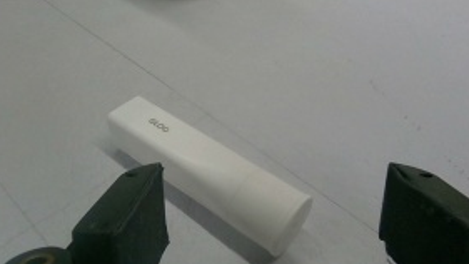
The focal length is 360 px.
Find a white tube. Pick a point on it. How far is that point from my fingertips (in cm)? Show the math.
Where the fingertips would meet: at (270, 189), depth ≈ 11.2 cm
White tube: at (262, 206), depth ≈ 12.4 cm
Ahead = object depth - fingertip depth = 12.4 - 11.2 = 1.2 cm
Right of the fingertips ≈ -0.2 cm
Down from the fingertips ≈ 0.6 cm
Total distance = √(ahead² + right² + down²) = √(1.2² + (-0.2)² + 0.6²) = 1.4 cm
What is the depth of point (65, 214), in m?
0.143
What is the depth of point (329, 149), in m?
0.174
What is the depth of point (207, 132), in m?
0.176
